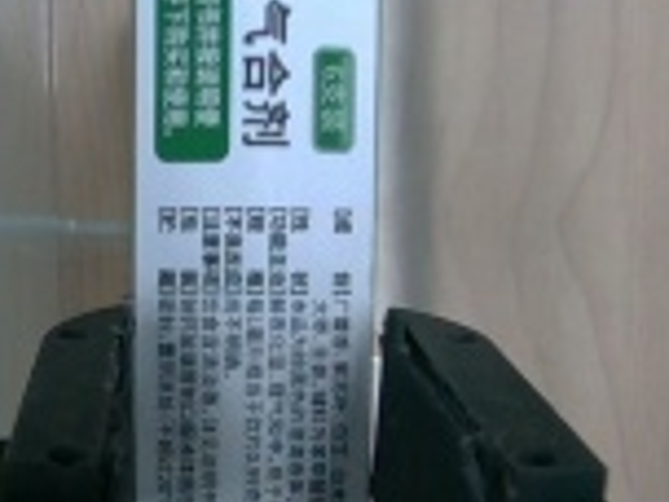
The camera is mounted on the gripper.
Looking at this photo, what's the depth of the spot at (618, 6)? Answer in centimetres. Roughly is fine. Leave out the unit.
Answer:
22
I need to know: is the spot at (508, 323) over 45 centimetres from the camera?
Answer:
No.
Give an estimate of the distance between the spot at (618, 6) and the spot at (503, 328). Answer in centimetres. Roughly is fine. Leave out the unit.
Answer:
7
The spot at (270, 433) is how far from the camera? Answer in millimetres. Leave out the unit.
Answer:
93
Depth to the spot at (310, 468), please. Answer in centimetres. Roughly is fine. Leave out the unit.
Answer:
9
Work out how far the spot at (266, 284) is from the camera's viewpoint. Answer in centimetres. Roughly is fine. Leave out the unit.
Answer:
9
